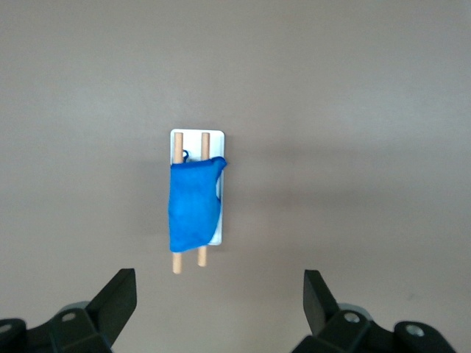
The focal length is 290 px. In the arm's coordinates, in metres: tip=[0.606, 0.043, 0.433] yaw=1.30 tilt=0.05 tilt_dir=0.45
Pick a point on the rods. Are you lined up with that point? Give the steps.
Rods: pixel (176, 264)
Spot straight below the gripper: (225, 182)
Error right in the picture ~ -0.086 m
Error up in the picture ~ -0.127 m
Picture right, in the arm's axes = (cos(yaw), sin(yaw)) = (cos(1.30), sin(1.30)) = (0.267, 0.964)
Picture up, in the arm's axes = (-sin(yaw), cos(yaw)) = (-0.964, 0.267)
Move = error right * picture right + error up * picture up = -0.086 * (0.267, 0.964) + (-0.127) * (-0.964, 0.267) = (0.099, -0.117) m
Target = tip + move = (0.606, 0.043) + (0.099, -0.117) = (0.705, -0.074) m
Distance to move = sqrt(0.099**2 + (-0.117)**2) = 0.153 m
Lined up (within 0.02 m)? 0.153 >= 0.02, so no
